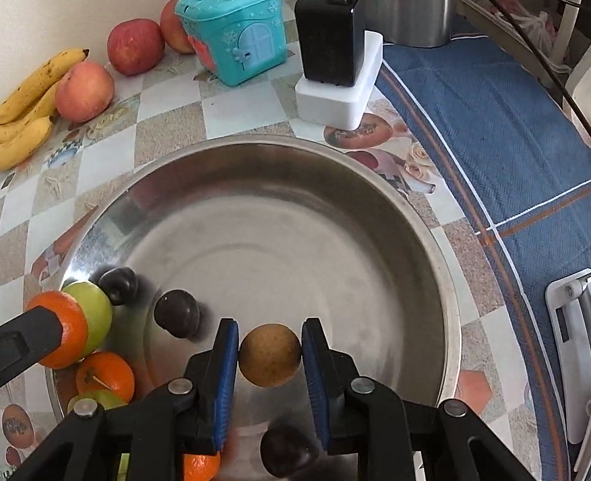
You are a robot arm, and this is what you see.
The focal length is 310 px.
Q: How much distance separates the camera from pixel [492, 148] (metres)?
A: Maybe 0.200 metres.
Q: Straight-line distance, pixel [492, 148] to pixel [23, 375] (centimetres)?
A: ~41.5 centimetres
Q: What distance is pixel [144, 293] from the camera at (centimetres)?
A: 17.9 centimetres from the camera.
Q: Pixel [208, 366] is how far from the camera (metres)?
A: It's roughly 0.086 metres from the lens.
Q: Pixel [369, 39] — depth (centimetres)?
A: Looks like 22.4 centimetres.
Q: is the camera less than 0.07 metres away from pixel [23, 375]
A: no
